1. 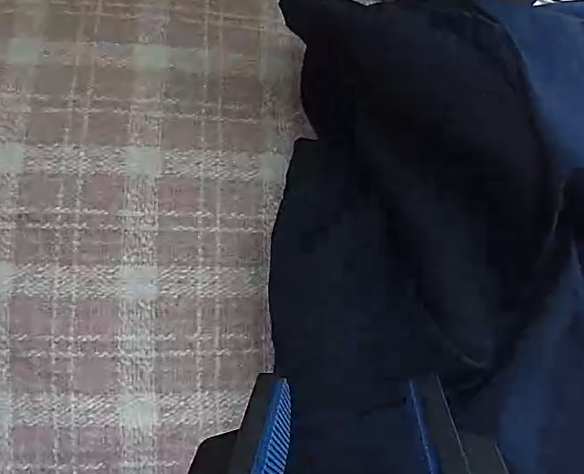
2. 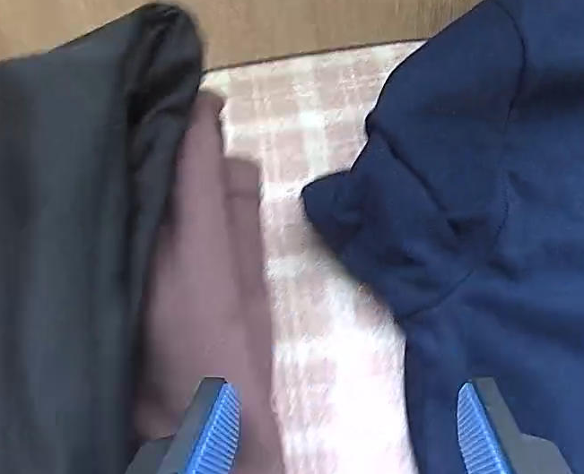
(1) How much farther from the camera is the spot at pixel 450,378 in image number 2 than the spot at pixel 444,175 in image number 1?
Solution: 70 millimetres.
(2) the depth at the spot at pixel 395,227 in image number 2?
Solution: 254 millimetres.
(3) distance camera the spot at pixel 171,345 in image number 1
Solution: 157 millimetres.
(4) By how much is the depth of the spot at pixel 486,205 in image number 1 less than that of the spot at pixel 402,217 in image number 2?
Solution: 85 millimetres.
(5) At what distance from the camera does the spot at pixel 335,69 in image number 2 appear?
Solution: 325 millimetres.
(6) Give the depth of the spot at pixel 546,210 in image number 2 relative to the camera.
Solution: 268 millimetres.
